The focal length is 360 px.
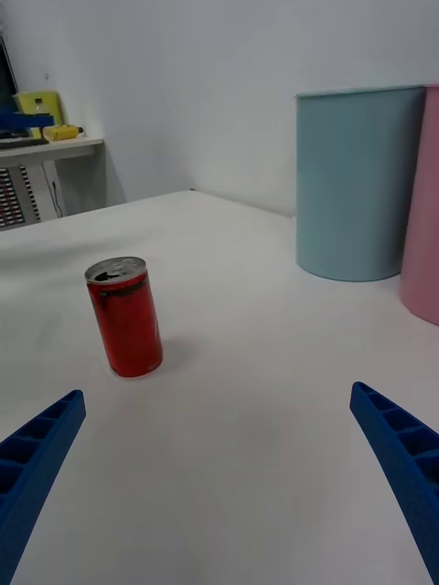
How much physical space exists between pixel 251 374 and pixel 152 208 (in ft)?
2.10

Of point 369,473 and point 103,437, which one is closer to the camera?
point 369,473

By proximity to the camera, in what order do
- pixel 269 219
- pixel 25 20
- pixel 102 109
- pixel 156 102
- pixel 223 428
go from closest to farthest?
1. pixel 223 428
2. pixel 269 219
3. pixel 156 102
4. pixel 102 109
5. pixel 25 20

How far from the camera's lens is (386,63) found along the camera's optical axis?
1.589 ft

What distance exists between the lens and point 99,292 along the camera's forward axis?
286mm

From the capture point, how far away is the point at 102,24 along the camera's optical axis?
3.918ft

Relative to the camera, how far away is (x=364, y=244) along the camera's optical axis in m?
0.44

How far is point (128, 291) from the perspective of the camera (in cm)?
28.7

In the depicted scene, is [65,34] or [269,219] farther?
[65,34]

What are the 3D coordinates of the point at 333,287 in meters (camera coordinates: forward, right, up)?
(0.457, 0.149, 0.010)

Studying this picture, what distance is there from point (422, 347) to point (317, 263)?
180 millimetres

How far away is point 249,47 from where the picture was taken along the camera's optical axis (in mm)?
684

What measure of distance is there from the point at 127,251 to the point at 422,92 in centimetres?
47.0

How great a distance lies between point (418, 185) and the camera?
35.3 centimetres

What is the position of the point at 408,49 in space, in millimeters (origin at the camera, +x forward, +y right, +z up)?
(456, 247, 316)

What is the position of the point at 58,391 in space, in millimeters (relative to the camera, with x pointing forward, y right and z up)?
(326, -143, -88)

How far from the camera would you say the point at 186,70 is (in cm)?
88.4

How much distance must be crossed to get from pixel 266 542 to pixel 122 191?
1535mm

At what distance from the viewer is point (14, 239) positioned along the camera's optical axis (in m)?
0.75

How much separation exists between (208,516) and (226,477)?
0.03 meters

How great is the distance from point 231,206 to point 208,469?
679mm

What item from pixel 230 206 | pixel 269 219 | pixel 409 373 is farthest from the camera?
pixel 230 206

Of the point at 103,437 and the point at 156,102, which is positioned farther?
the point at 156,102
